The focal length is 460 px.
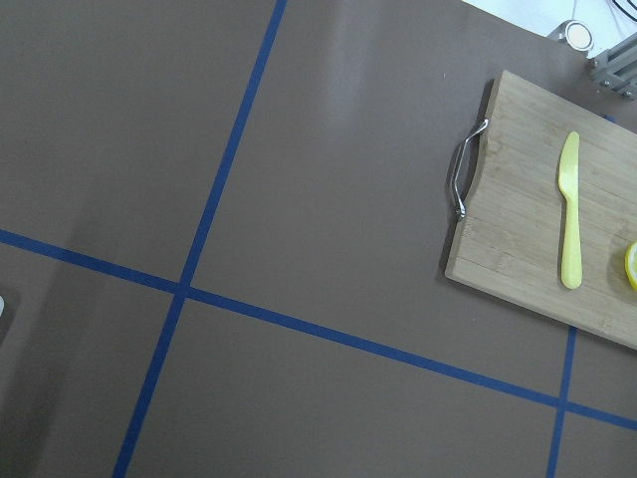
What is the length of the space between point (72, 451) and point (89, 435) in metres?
0.017

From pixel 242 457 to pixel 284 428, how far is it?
0.138ft

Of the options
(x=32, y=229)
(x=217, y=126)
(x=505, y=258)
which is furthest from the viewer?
(x=505, y=258)

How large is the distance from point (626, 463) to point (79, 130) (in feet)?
2.086

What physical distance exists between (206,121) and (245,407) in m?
0.262

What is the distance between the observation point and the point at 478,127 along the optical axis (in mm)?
493

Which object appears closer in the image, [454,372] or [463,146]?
[454,372]

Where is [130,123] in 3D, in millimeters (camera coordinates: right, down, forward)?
(-169, -106, 417)

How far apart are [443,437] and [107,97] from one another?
44.4cm

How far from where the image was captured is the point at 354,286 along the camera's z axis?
444 mm

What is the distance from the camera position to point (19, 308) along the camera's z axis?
0.375 metres

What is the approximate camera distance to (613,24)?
71.1cm

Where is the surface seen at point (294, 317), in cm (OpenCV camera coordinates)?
(-2.3, 7.0, 42.6)

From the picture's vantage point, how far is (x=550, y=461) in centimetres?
46.6

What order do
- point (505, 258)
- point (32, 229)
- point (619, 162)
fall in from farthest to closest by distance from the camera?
point (619, 162) → point (505, 258) → point (32, 229)

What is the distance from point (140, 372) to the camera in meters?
0.389

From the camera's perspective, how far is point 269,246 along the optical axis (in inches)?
16.95

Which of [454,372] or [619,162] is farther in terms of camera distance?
[619,162]

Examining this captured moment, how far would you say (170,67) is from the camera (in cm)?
43.3

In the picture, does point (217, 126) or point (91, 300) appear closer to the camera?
point (91, 300)

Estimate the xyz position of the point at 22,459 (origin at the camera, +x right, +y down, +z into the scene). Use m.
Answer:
(-0.232, 0.171, 0.360)

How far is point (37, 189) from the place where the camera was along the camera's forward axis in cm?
39.1

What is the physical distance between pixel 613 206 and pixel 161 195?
0.478 meters
